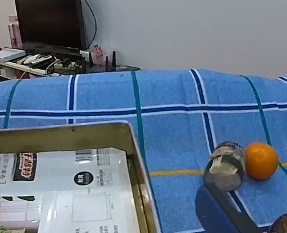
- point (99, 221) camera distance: 19.6 cm.
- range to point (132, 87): 31.1 cm.
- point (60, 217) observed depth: 19.6 cm.
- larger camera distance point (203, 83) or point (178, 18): Point (178, 18).
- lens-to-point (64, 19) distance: 164.7 cm.
